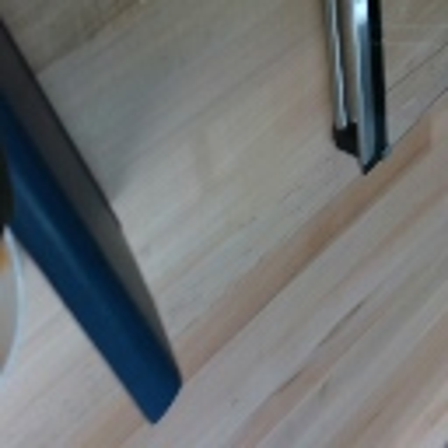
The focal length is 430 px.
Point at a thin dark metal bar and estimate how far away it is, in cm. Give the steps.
Location: (355, 78)
Edges: (329, 86), (381, 83)
Size in the image = √((381 − 329)² + (86 − 83)²) = 52 px
True size ≈ 3.8 cm
Distance from the camera = focal length × true size ÷ size in the image = 430 × 3.8 ÷ 52 = 31.4 cm
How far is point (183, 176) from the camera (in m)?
0.302
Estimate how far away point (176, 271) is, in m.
0.319
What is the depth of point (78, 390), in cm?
30.8
